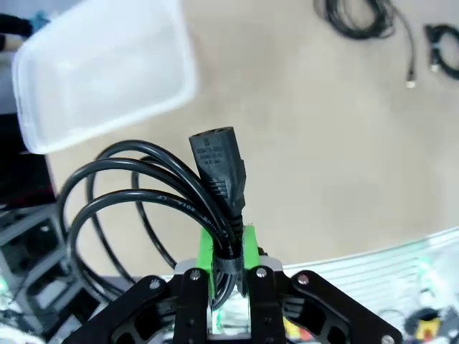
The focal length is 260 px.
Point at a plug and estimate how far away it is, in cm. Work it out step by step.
Pixel: (216, 161)
Opposite edges: (207, 189), (245, 177)
Size in pixels = √((245 − 207)² + (189 − 177)²) = 40 px
Physical size ≈ 2.2 cm
Depth = focal length × physical size / size in pixels = 260 × 2.2 / 40 = 14.3 cm
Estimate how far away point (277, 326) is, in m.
0.077
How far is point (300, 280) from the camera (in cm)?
10.2
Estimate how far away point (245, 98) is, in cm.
42.3
